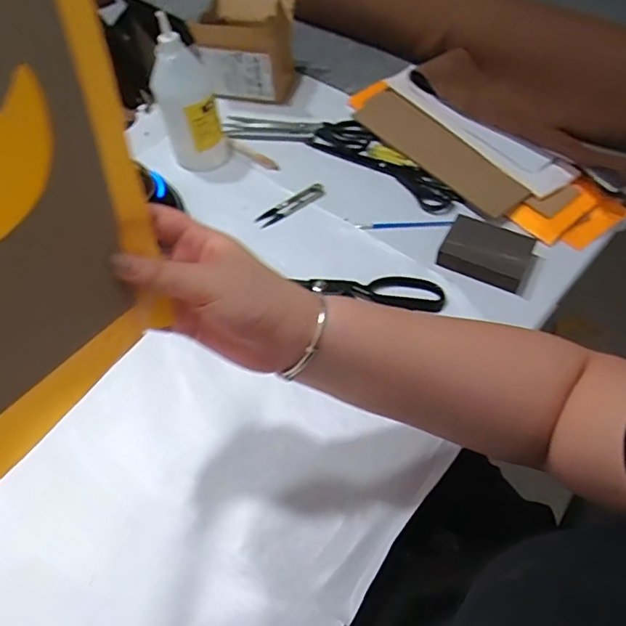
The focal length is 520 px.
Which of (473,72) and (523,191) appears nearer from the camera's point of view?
(523,191)

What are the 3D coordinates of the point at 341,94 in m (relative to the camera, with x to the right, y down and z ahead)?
(0.045, -0.344, 0.819)

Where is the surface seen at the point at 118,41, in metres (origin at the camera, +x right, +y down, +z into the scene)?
(-0.694, -0.967, 1.855)

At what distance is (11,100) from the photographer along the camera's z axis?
0.805ft

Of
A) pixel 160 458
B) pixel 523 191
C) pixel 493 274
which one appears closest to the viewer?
pixel 160 458

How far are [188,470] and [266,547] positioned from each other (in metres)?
0.10

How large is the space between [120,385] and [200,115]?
364 millimetres

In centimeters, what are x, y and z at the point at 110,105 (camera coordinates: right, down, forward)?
(-11.6, -11.9, 29.9)

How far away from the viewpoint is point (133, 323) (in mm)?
340

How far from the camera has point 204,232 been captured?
0.35 meters

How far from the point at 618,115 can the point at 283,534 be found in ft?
2.33

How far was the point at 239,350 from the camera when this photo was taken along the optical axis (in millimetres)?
355

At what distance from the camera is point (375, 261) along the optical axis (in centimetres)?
64.3

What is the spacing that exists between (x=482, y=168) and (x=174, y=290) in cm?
52.9

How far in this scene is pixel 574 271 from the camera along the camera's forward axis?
23.74 inches

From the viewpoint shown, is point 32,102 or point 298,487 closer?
point 32,102

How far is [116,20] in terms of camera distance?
176.3cm

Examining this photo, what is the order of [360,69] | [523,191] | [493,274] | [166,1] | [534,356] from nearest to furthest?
[534,356] < [493,274] < [523,191] < [360,69] < [166,1]

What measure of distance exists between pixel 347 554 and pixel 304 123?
0.60m

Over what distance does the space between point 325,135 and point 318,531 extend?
1.791ft

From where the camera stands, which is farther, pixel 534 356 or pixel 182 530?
pixel 182 530

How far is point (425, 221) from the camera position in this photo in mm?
679

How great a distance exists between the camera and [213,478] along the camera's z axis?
0.48 metres
